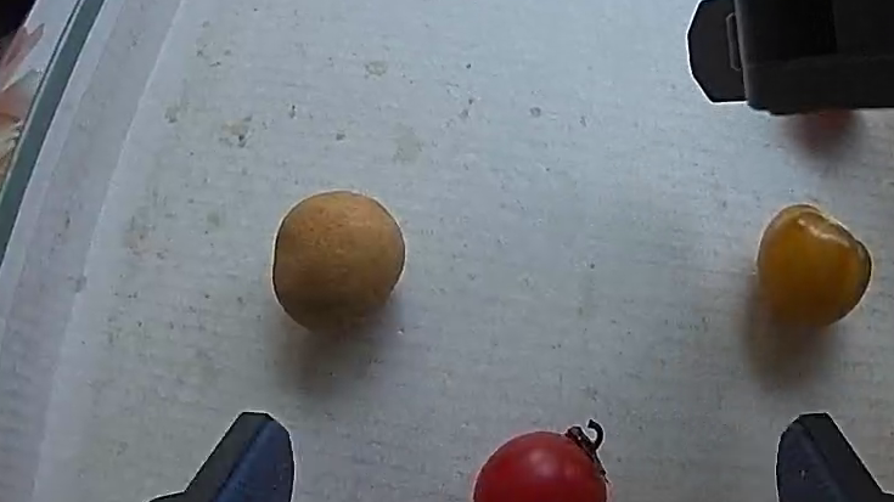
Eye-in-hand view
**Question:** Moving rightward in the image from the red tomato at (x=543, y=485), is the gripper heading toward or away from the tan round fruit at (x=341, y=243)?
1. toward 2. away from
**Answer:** 2.

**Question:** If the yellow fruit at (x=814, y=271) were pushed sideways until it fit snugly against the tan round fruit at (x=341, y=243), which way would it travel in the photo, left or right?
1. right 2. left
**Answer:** 2.

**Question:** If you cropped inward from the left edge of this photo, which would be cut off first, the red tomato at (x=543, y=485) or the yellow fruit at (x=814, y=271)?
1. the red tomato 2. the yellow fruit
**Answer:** 1.

